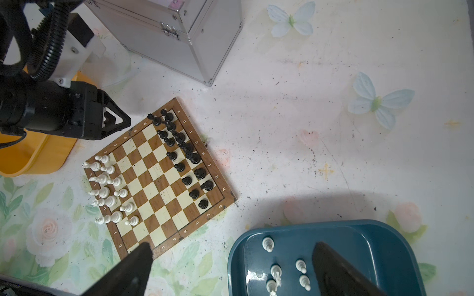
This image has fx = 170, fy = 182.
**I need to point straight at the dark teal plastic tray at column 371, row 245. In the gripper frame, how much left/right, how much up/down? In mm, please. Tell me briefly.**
You'd move 230 millimetres right and 155 millimetres down.

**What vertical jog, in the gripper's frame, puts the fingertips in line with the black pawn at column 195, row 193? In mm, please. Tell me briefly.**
Go 103 millimetres down.

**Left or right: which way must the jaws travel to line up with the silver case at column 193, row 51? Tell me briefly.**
Left!

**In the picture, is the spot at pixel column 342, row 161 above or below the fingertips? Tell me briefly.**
In the picture, the spot at pixel column 342, row 161 is above the fingertips.

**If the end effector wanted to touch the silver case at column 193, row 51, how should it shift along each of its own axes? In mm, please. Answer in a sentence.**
Move the gripper 60 millimetres left, 109 millimetres up and 254 millimetres forward.

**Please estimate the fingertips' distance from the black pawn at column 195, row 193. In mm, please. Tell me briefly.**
The gap is 215 millimetres.

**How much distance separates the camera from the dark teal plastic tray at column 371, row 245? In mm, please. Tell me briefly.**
Estimated at 271 millimetres.

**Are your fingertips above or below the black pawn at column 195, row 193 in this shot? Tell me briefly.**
In the shot, the fingertips are below the black pawn at column 195, row 193.

